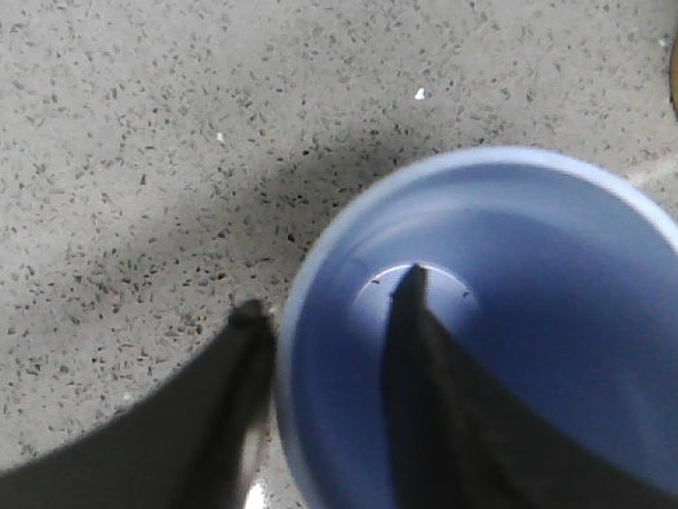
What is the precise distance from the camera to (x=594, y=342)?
0.14m

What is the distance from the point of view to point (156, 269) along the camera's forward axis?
21.0cm

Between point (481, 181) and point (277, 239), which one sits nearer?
point (481, 181)

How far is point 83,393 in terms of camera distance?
8.13 inches

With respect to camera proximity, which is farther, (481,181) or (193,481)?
(481,181)

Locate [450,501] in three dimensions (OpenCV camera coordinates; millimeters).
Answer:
(14, 30, 81)

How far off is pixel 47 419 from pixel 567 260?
0.539 feet

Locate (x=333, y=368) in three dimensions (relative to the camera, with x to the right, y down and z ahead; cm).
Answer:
(-0.1, 2.7, 15.3)

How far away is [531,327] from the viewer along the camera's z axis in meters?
0.17

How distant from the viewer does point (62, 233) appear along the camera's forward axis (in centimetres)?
21.0

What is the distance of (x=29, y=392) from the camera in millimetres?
206

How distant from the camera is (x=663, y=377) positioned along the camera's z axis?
121 millimetres

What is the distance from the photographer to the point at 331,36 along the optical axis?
0.709ft

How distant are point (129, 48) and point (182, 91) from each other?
2.4cm

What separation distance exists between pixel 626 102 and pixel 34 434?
0.22 metres

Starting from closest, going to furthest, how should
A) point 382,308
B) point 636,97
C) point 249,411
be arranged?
1. point 249,411
2. point 382,308
3. point 636,97

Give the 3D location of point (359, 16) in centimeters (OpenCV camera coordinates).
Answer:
(0.7, -8.4, 21.7)

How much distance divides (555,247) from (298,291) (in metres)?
0.06

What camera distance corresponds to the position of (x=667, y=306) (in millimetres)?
117

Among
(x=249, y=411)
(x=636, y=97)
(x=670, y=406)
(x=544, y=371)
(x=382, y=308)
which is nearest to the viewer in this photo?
(x=249, y=411)

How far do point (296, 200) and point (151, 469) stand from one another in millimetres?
150

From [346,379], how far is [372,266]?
3.9 centimetres
